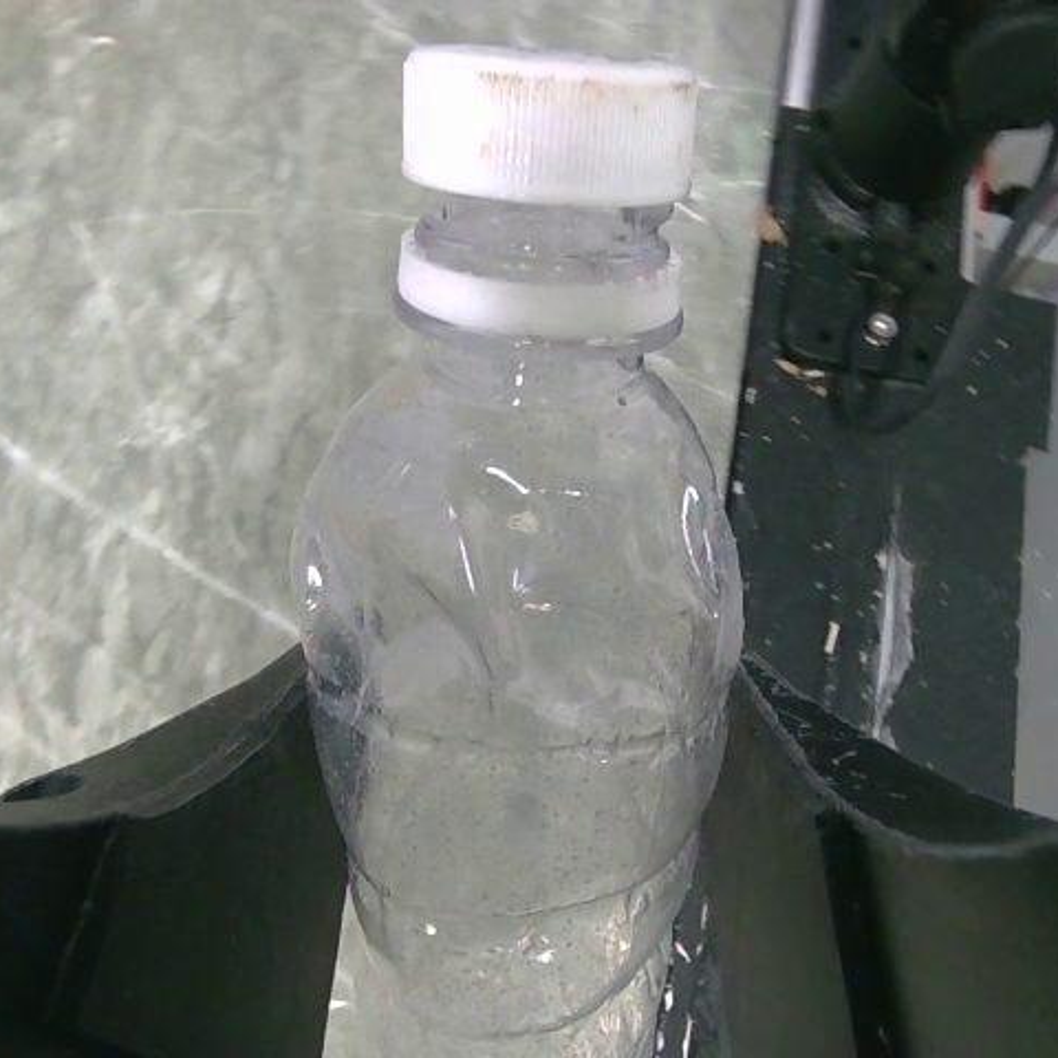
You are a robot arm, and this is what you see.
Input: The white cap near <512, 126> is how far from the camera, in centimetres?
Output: Roughly 7.6 cm.
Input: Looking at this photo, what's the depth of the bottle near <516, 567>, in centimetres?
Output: That's 9.1 cm.
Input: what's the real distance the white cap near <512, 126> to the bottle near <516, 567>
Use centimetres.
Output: My estimate is 4.2 cm.
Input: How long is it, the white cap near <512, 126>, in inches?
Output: Roughly 1.1 in.
